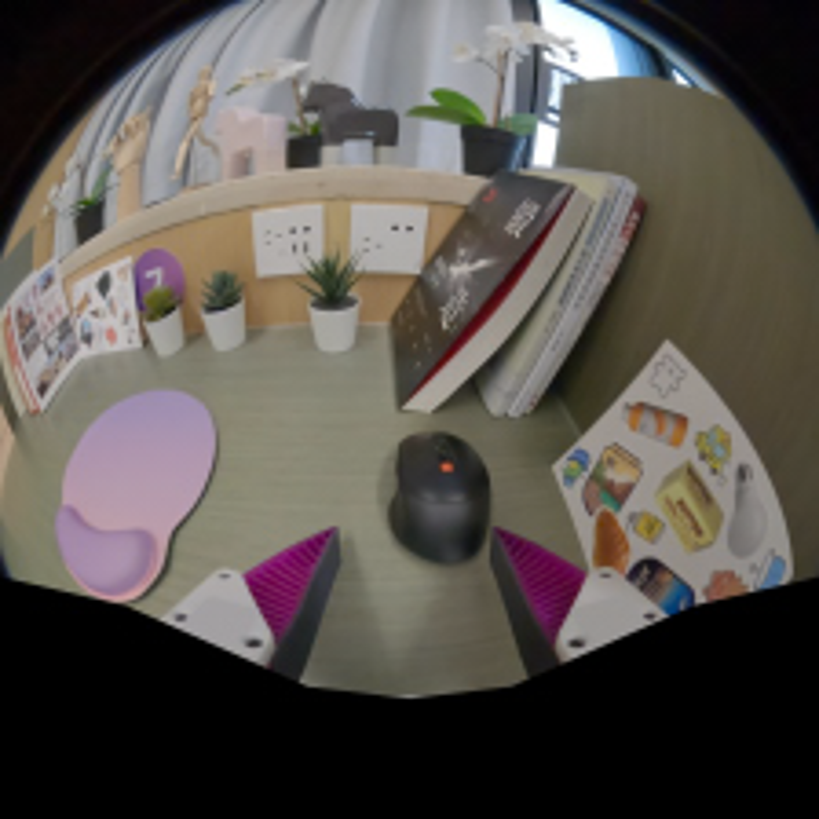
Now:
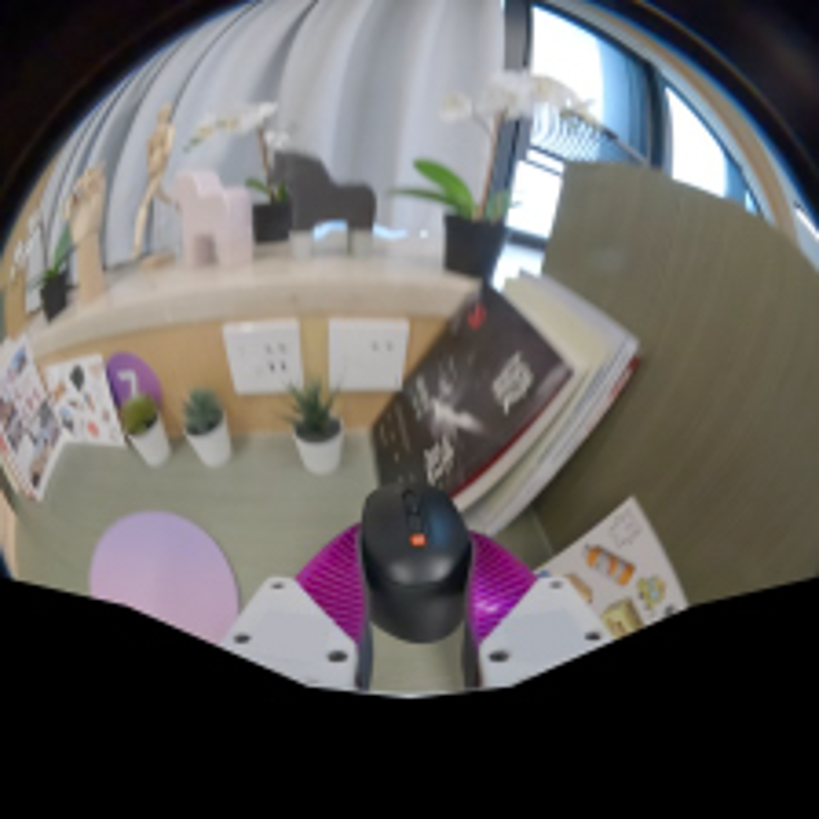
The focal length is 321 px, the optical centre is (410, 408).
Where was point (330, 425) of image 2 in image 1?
[348, 301]
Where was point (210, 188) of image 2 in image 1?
[250, 115]
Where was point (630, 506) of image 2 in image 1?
[668, 349]
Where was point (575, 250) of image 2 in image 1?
[577, 144]
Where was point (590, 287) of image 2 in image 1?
[593, 167]
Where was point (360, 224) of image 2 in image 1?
[384, 142]
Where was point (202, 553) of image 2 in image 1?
[193, 419]
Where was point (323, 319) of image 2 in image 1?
[347, 204]
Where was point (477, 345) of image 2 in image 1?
[491, 210]
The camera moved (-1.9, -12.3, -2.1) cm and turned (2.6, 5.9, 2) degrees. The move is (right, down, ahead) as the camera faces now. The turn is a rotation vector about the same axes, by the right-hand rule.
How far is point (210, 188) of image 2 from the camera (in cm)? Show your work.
Same point in image 1: (250, 115)
Lens distortion: too large to triangulate
Depth ≈ 26.8 cm
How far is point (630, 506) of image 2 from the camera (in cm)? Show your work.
Same point in image 1: (668, 349)
Lens distortion: too large to triangulate
Depth ≈ 21.3 cm
